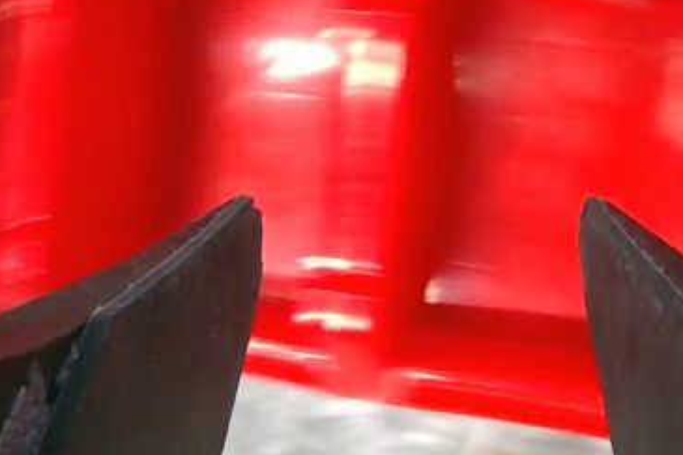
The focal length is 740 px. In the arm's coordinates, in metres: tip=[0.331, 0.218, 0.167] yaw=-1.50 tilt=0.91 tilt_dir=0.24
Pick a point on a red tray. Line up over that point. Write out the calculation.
Red tray: pixel (75, 62)
Going straight down, the gripper lands at: (516, 176)
Gap right in the picture ≈ -0.148 m
Gap up in the picture ≈ 0.043 m
Picture right, in the arm's axes = (cos(yaw), sin(yaw)) = (cos(-1.50), sin(-1.50)) = (0.071, -0.997)
Picture up, in the arm's axes = (-sin(yaw), cos(yaw)) = (0.997, 0.071)
Move = gap right * picture right + gap up * picture up = -0.148 * (0.071, -0.997) + 0.043 * (0.997, 0.071) = (0.032, 0.151) m
Target = tip + move = (0.331, 0.218) + (0.032, 0.151) = (0.363, 0.369) m
Distance to move = sqrt(0.032^2 + 0.151^2) = 0.154 m
Lined up already (within 0.02 m)? 0.154 >= 0.02, so no
